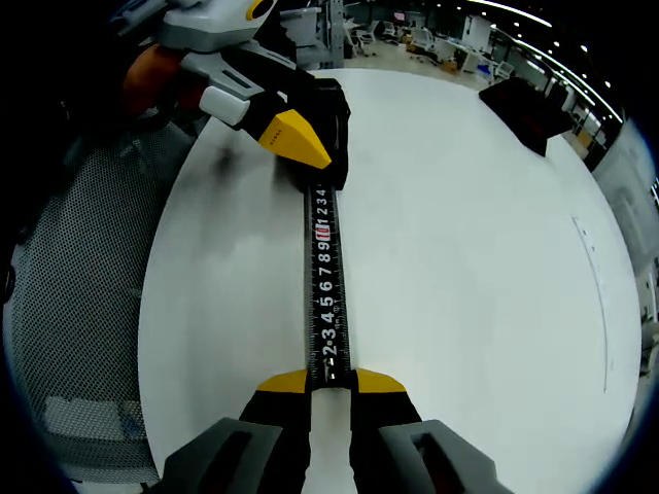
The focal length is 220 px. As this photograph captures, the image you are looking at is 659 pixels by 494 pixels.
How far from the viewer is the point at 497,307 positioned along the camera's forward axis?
128mm

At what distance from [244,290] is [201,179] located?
0.457ft

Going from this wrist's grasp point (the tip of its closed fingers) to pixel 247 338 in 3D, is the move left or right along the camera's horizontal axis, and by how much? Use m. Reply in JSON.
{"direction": "left", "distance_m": 0.059}

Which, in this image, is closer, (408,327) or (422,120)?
(408,327)

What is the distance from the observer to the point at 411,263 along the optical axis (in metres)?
0.144

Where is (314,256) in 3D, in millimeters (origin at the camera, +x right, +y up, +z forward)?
(-11, 3, 136)

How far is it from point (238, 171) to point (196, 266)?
0.100 m

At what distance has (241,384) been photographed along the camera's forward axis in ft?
0.383

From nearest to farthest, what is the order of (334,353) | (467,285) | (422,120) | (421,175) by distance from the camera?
(334,353), (467,285), (421,175), (422,120)

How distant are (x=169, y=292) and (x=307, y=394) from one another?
0.142 meters

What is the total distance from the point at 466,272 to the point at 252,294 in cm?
15.4

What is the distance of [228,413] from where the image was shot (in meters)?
0.108

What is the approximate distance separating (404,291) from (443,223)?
2.64 inches

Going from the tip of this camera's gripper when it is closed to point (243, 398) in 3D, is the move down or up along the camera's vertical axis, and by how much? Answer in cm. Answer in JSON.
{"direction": "down", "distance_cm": 2.8}

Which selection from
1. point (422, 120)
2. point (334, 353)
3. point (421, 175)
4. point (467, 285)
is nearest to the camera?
point (334, 353)

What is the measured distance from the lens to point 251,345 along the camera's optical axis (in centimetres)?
12.7

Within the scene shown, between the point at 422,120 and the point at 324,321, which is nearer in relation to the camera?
the point at 324,321

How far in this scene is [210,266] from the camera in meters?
0.150

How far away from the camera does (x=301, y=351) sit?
12.5 centimetres

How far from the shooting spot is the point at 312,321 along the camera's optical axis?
11.6 cm

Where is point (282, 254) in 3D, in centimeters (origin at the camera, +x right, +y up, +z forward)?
(-3.5, 0.5, 15.1)

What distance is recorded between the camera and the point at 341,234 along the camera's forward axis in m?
0.155

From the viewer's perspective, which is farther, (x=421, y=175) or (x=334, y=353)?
(x=421, y=175)

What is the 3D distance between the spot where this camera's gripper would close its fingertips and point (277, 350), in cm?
3.9

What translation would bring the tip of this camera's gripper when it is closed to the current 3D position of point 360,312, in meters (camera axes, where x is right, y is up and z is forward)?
(0.014, 0.030, 0.008)

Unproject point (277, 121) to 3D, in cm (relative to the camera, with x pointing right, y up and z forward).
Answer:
(-3.5, 9.0, 11.7)

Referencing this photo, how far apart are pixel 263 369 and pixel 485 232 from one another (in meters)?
0.200
